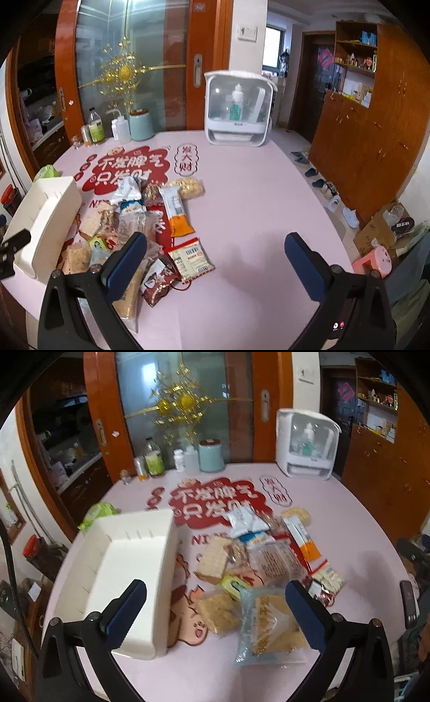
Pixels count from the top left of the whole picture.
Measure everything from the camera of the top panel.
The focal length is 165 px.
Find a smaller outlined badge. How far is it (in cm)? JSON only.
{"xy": [186, 160], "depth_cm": 57.0}
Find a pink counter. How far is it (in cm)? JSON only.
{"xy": [255, 204], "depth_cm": 42.5}
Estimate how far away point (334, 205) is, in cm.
143.1
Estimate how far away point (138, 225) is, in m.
0.306
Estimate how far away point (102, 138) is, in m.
0.666
